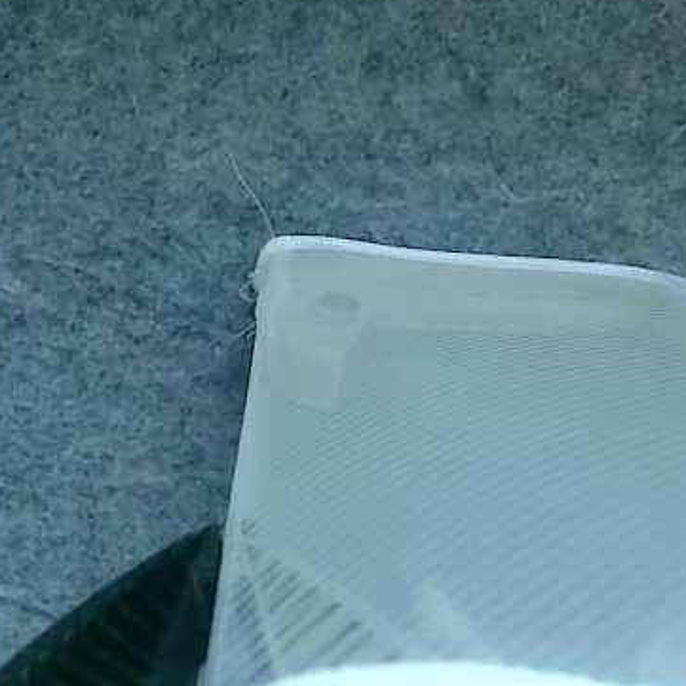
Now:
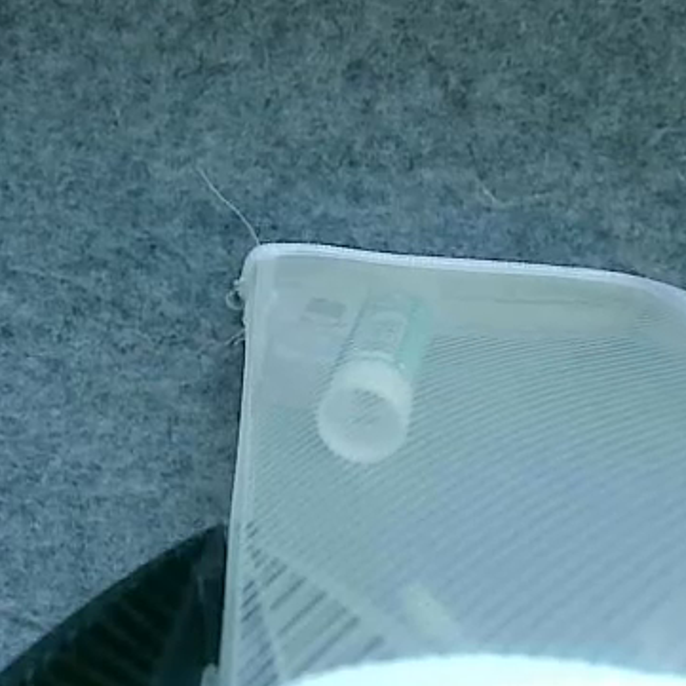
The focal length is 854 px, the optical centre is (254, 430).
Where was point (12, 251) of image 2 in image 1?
[26, 240]
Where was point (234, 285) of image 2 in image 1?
[249, 278]
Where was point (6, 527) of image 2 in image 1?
[18, 516]
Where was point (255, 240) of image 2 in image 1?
[271, 232]
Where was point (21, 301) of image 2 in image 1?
[35, 290]
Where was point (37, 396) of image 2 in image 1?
[49, 385]
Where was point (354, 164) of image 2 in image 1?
[371, 156]
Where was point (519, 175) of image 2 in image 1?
[537, 170]
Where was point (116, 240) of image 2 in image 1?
[131, 230]
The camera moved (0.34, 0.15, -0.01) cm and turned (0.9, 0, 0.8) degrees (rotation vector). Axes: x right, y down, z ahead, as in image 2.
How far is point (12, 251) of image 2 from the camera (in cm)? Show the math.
In image 1: (26, 240)
Lens distortion: small
Without the rotation = (26, 240) rotated by (-0.9, 0, -0.8) degrees = (24, 257)
Disparity in x = 24 - 12 = 12 px
Pixels from centre = 24 - 254 = -230 px
Depth = (focal length · move right - pixels from centre · move ahead) / disparity = (854 · 0.34 - (-230) · (-0.01)) / 12 = (290.36 - 2.3) / 12 = 288.06 / 12 = 24.0 cm
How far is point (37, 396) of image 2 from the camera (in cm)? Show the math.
In image 1: (49, 385)
Lens distortion: small
Without the rotation = (49, 385) rotated by (-0.9, 0, -0.8) degrees = (49, 401)
Disparity in x = 49 - 37 = 12 px
Pixels from centre = 49 - 254 = -205 px
Depth = (focal length · move right - pixels from centre · move ahead) / disparity = (854 · 0.34 - (-205) · (-0.01)) / 12 = (290.36 - 2.05) / 12 = 288.31 / 12 = 24.0 cm
